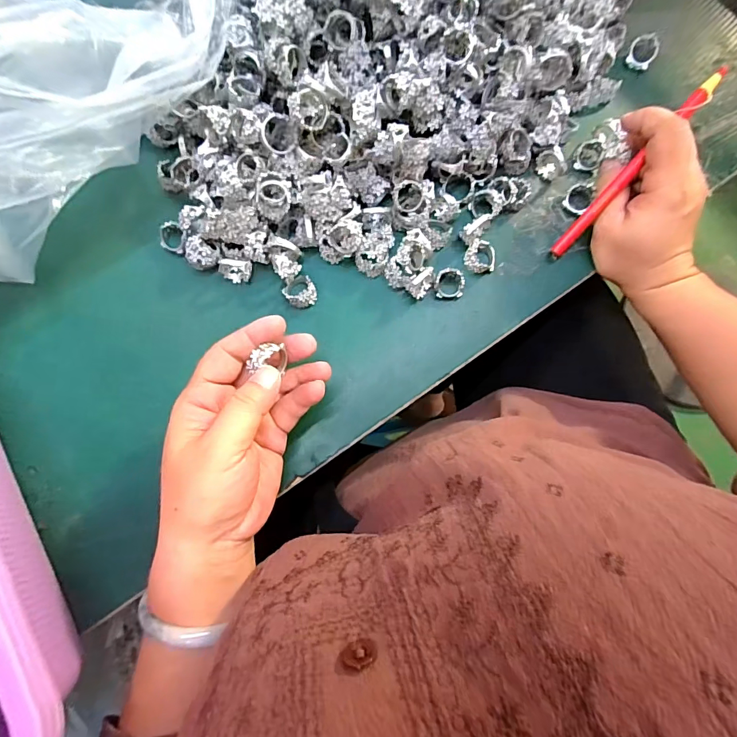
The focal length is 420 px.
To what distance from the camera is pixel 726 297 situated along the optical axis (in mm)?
286

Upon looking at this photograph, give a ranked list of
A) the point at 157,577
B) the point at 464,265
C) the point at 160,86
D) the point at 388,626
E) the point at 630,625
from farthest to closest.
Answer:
the point at 464,265, the point at 160,86, the point at 157,577, the point at 388,626, the point at 630,625

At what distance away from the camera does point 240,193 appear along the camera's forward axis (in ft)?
0.965

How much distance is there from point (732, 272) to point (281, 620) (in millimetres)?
1335

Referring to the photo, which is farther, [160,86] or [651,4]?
[651,4]

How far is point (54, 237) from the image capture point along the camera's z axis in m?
0.310

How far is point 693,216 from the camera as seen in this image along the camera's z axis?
280 millimetres

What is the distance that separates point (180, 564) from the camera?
222 millimetres

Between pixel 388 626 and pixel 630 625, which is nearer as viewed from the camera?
pixel 630 625

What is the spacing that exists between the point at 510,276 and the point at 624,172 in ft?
0.325

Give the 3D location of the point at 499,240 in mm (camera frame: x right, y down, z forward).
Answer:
(101, -99, 326)

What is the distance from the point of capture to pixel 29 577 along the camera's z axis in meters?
0.245

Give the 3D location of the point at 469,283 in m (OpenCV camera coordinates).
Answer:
(0.077, -0.064, 0.322)

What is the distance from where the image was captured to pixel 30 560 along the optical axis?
25.0 centimetres

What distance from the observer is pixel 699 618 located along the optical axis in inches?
4.56

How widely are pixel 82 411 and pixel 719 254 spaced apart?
1.366 metres

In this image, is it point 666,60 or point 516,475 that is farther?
point 666,60

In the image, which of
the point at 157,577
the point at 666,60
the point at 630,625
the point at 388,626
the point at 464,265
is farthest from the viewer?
the point at 666,60

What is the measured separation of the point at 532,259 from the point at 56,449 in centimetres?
37.2

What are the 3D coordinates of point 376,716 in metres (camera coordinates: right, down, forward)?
(0.003, 0.111, 0.135)

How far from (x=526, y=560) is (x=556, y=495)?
29mm

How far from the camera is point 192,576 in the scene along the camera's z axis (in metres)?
0.225

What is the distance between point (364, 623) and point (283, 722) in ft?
0.132
